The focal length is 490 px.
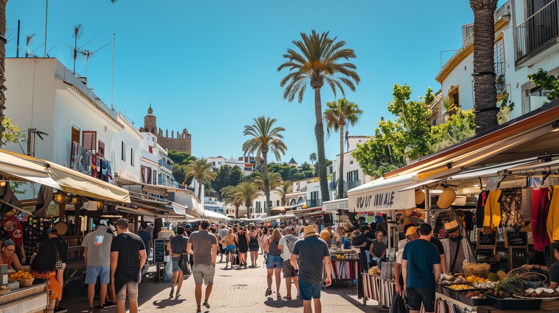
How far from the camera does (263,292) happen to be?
13.1 m

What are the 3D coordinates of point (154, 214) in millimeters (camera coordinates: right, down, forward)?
(-4054, 1879, 16078)

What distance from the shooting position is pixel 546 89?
13797mm

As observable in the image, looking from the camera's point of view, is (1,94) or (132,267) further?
(1,94)

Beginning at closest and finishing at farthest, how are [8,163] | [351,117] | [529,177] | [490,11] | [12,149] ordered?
[8,163], [529,177], [490,11], [12,149], [351,117]

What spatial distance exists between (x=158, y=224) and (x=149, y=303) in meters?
10.9

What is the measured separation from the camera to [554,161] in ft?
21.8

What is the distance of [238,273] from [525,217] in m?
13.1

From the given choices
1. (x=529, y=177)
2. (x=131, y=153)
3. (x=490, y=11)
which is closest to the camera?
(x=529, y=177)

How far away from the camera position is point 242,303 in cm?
1129

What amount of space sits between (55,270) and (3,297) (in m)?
2.68

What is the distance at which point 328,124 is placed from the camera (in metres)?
44.2

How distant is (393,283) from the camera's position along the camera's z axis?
884 cm

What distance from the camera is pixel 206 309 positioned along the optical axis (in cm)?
1038

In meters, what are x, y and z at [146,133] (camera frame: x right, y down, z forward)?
(-17.50, -2.99, 64.81)

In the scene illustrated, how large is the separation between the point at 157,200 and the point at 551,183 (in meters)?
12.5

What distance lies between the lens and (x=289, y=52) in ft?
106

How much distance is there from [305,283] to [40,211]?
5789 millimetres

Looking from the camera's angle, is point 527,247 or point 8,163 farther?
point 527,247

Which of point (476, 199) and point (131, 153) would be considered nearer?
point (476, 199)

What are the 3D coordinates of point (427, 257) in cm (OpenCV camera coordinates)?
(210, 144, 703)

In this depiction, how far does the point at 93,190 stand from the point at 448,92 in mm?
23263

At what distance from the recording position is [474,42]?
41.1 ft
